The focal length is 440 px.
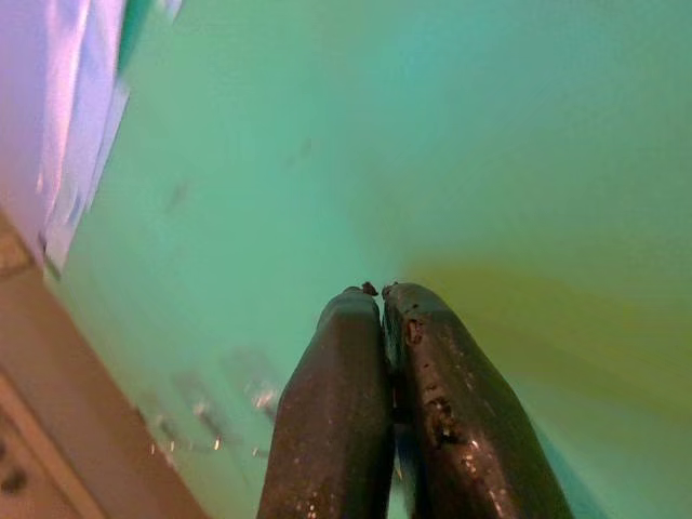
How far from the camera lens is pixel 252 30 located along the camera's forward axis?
11.3 centimetres

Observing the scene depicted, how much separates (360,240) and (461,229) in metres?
0.029

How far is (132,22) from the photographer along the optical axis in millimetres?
148

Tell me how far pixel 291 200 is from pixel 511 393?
3.27 inches

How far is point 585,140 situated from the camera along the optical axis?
7.5cm

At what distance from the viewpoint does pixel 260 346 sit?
0.182 meters

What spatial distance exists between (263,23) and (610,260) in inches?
3.77

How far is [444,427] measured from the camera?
0.198 ft

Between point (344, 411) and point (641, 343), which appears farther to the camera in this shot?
point (641, 343)

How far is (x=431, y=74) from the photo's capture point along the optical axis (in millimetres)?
87

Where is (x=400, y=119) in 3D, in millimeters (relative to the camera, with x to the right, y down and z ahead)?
(12, -29, 95)

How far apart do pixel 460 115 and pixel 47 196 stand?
0.312 metres

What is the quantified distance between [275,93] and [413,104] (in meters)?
0.043

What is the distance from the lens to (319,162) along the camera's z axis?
115 millimetres

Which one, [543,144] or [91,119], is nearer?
[543,144]

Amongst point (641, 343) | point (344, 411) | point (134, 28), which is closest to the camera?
point (344, 411)

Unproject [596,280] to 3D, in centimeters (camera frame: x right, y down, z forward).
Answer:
(4.7, 0.5, 8.2)

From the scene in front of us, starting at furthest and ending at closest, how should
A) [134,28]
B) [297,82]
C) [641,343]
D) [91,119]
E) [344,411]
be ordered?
[91,119] > [134,28] > [297,82] > [641,343] > [344,411]

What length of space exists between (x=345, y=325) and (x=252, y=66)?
0.080m

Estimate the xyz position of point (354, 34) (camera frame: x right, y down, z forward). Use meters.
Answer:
(0.002, -0.047, 0.094)

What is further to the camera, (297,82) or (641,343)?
(297,82)

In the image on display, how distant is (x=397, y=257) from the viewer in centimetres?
11.0

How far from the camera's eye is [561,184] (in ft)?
0.262
